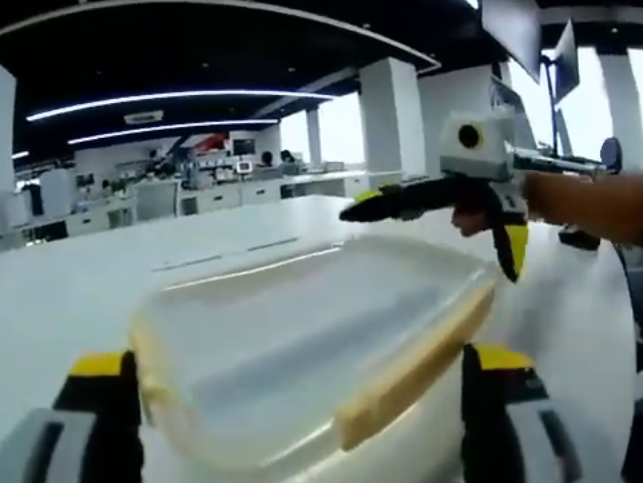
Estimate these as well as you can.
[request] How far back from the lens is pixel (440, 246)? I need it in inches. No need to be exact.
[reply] 18
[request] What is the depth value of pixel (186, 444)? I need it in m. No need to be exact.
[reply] 0.12
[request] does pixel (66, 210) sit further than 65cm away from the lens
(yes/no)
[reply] yes
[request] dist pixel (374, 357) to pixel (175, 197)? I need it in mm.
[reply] 2226
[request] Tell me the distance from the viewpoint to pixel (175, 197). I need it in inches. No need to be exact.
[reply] 80
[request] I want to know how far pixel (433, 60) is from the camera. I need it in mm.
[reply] 3975
